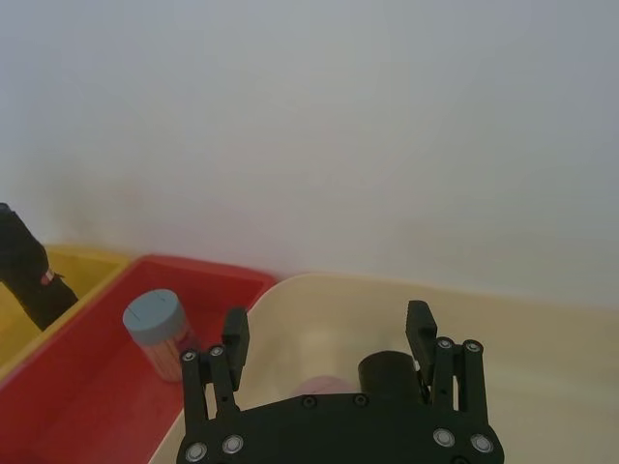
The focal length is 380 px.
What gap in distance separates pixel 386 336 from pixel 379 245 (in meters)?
0.093

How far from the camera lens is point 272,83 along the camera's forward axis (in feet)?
0.858

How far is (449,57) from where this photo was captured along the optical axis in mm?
207

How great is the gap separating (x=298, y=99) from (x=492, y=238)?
16.7cm

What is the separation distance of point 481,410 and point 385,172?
0.178 meters

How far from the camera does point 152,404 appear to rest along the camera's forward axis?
1.134 ft

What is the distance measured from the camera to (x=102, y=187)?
1.372 ft

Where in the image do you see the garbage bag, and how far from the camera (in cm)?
(386, 365), 25.2 cm

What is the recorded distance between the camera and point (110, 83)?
0.321m

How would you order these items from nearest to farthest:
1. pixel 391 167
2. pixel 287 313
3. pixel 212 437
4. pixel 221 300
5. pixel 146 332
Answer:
pixel 212 437 → pixel 391 167 → pixel 146 332 → pixel 287 313 → pixel 221 300

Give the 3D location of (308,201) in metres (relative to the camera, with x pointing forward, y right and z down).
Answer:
(0.316, -0.003, -0.025)

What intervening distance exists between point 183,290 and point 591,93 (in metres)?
0.390

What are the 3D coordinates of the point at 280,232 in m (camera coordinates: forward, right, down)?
(0.354, -0.028, 0.000)

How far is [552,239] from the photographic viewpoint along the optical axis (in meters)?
0.249

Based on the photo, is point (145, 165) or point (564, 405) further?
point (145, 165)

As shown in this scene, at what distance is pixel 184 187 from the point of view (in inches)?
14.46

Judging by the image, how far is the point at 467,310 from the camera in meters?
0.305

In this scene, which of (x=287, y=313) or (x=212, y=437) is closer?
(x=212, y=437)
